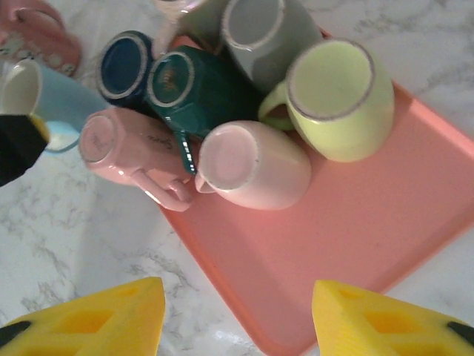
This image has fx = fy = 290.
1. wrist cam: the light blue mug seen at (37,92) above or below the jaws' center line, how far
Up by 21 mm
2. wrist cam: the dark green mug seen at (198,93) above or below the jaws' center line, how far
Up by 38 mm
3. Compute the distance between the fingertips and the tray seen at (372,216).
About 212 mm
4. Do we move right or left to line up with the dark green mug seen at (198,93)?
Left
5. Which way should the end effector shift to line up with the light blue mug seen at (37,92), left or right?
Left
